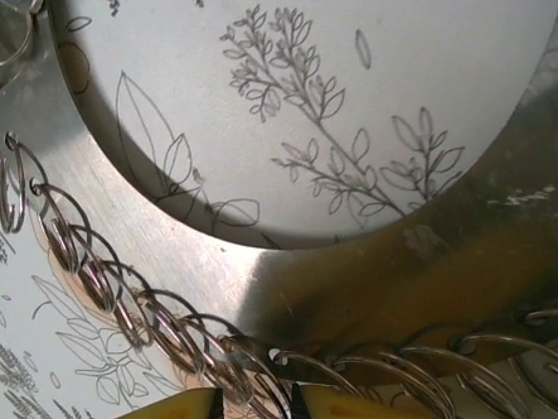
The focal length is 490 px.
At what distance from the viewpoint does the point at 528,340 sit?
80 millimetres

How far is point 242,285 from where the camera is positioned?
101 millimetres

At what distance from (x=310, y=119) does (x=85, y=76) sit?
5.0 centimetres

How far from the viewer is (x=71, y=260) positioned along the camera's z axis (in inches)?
4.77

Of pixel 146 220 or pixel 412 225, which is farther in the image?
pixel 146 220

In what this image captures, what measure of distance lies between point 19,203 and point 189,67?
0.065 m

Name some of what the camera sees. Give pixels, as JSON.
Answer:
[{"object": "loop-fringed grey metal keyring", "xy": [159, 250]}]

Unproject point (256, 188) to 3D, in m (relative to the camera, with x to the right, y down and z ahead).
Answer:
(-0.004, -0.004, 0.092)

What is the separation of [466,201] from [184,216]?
5.4 cm

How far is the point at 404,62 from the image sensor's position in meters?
0.075

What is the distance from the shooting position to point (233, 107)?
0.089 m

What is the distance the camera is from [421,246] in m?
0.082

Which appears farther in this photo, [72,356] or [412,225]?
[72,356]

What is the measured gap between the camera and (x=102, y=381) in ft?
0.433

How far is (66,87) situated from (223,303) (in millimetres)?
57

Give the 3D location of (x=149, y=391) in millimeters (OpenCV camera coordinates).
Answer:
(-34, 47, 125)

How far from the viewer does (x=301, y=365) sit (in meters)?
0.100
